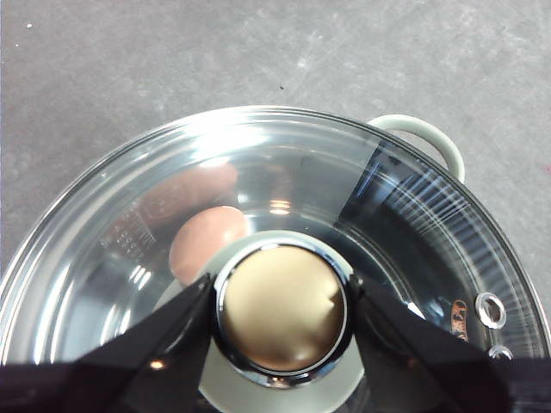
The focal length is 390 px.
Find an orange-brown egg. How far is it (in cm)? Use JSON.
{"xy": [207, 241], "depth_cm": 22.1}
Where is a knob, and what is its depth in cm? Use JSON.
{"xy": [282, 308], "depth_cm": 11.2}
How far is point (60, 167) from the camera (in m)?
0.35
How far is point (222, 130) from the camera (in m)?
0.22
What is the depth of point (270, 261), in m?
0.12
